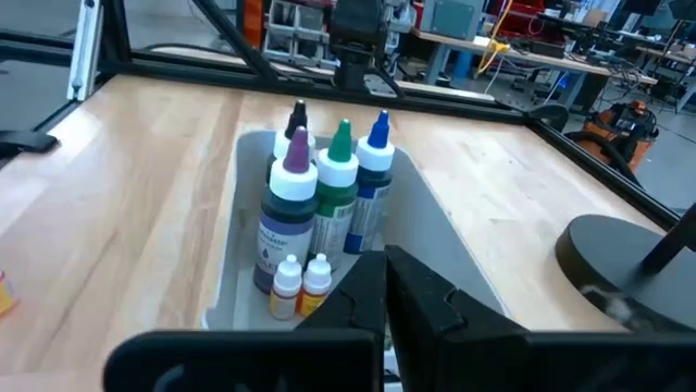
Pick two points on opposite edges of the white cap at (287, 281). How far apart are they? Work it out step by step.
True span ≈ 2.5 cm
Endpoints: (287, 256), (287, 295)
Span in the image = 295 - 256 = 39 px
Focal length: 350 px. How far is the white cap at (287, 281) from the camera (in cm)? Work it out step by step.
Depth = focal length · true span / span in the image = 350 · 2.5 / 39 = 22.4 cm
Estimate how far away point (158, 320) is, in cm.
21.6
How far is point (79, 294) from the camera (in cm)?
22.1
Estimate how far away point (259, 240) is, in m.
0.228
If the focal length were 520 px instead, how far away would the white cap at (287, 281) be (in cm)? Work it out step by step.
Depth = focal length · true span / span in the image = 520 · 2.5 / 39 = 33.3 cm
